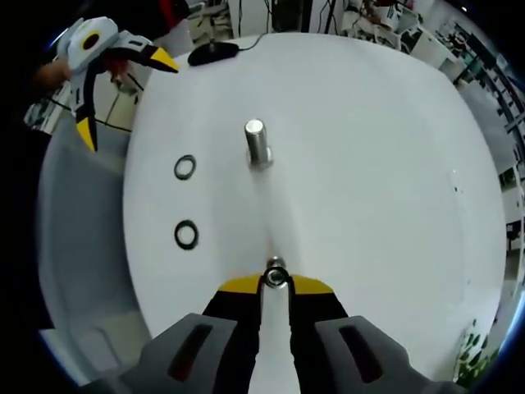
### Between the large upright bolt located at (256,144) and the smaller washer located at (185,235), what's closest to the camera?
large upright bolt

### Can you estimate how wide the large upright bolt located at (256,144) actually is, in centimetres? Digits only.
1.9

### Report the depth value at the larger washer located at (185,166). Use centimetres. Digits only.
20.7

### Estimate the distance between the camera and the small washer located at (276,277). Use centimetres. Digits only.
12.1

